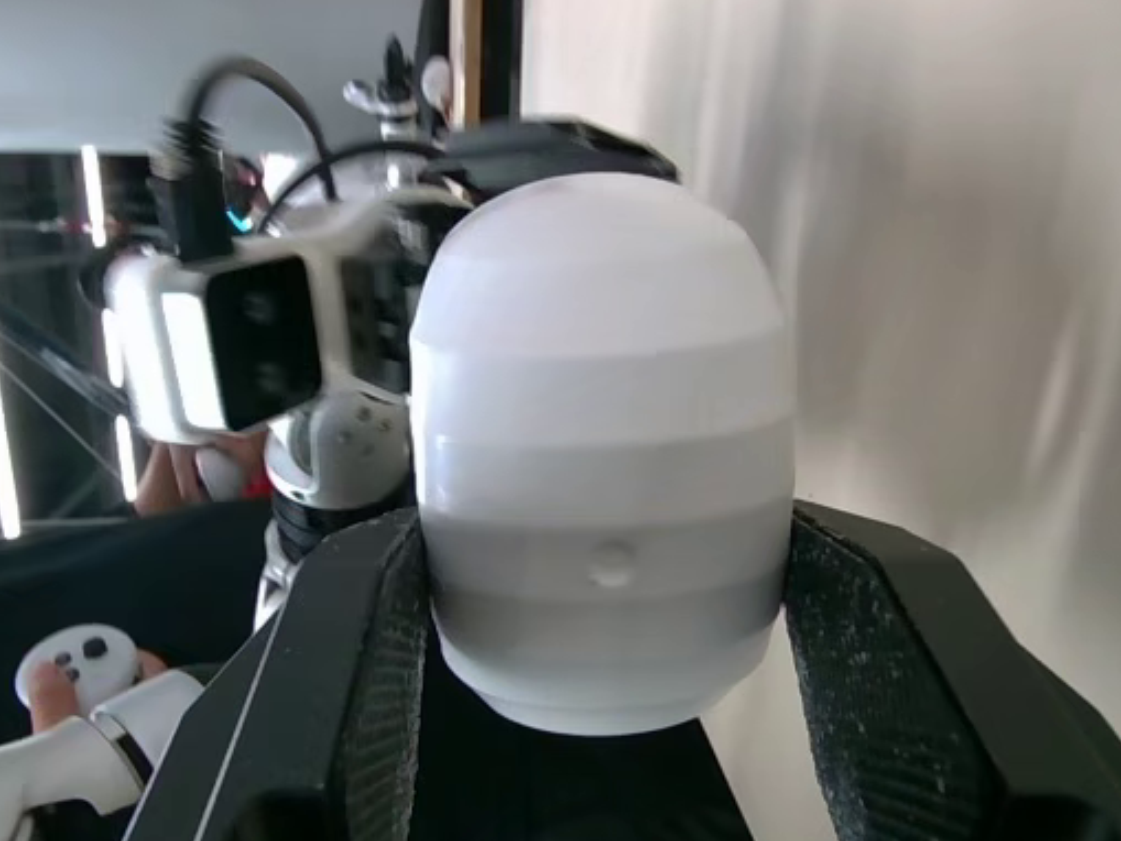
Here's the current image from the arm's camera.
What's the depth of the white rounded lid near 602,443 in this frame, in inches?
3.3in

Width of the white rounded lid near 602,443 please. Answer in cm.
4.0cm

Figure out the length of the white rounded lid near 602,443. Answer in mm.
64mm

